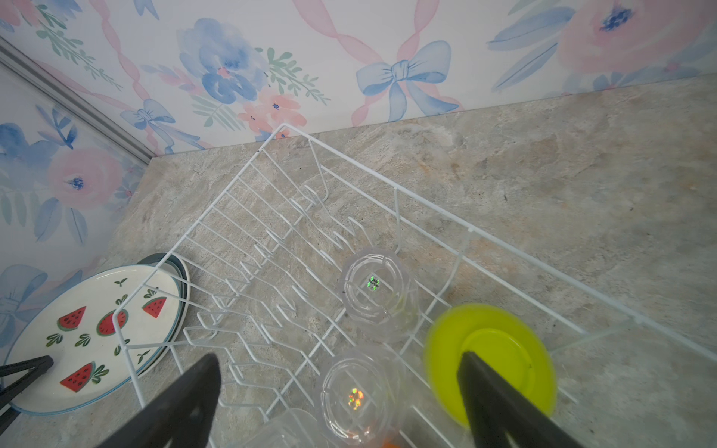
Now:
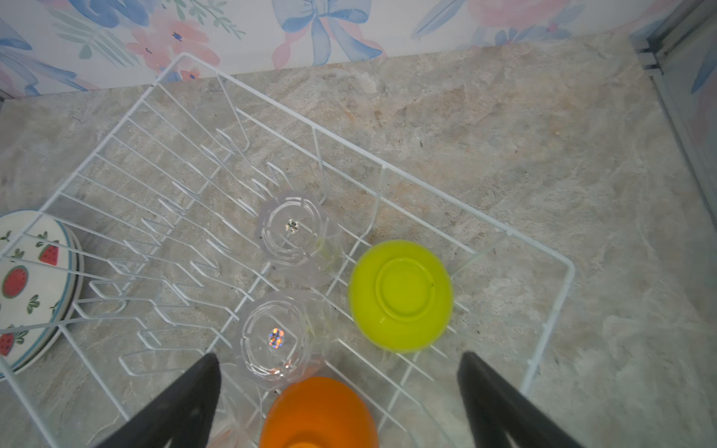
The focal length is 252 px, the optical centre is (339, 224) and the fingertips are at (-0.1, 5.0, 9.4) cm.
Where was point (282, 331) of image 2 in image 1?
[361, 392]
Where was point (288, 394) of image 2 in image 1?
out of view
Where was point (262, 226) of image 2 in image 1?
[345, 280]
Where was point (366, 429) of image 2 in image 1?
out of view
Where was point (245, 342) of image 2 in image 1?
[324, 396]
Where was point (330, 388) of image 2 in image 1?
out of view
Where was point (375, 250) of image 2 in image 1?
[456, 313]
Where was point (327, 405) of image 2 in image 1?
out of view
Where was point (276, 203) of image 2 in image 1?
[354, 254]
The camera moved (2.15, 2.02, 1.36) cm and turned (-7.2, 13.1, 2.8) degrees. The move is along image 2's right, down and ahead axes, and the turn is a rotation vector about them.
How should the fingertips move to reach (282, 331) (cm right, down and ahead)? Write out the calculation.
Same point in image 1: (361, 392)
Lens distortion: small
With the camera's turn undone = (361, 392) rotated by (7.2, -13.1, -2.8) degrees = (310, 350)
Shift in x = 310 - 282 = 28 px
Pixels from centre = 310 - 339 = -29 px
Depth = (focal length * move right - pixels from centre * move ahead) / shift = (252 * 2.15 - (-29) * 1.36) / 28 = (541.8 - (-39.44)) / 28 = 581.24 / 28 = 20.8 cm
Right of the camera: about -4.7 cm
Down from the camera: about 8.3 cm
From the fingertips = (right, down, depth) - fingertips = (-4.7, 8.3, 20.8) - (-0.1, 5.0, 9.4) = (-4.6, 3.3, 11.4) cm
Between the fingers? no
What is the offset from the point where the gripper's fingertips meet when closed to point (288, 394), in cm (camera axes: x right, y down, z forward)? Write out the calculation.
Same point in image 1: out of view, so can't triangulate
Depth by eye: about 24.6 cm
Right of the camera: about -4.9 cm
Down from the camera: about 15.6 cm
From the fingertips = (right, down, depth) - fingertips = (-4.9, 15.6, 24.6) - (-0.1, 5.0, 9.4) = (-4.8, 10.6, 15.2) cm
Between the fingers? no
